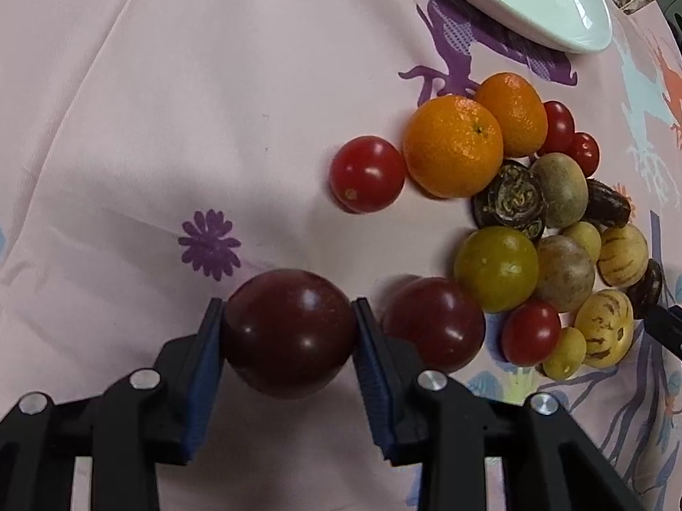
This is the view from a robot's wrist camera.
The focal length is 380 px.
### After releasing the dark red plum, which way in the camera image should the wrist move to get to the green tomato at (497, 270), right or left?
right

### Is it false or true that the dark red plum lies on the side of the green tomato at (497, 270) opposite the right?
true

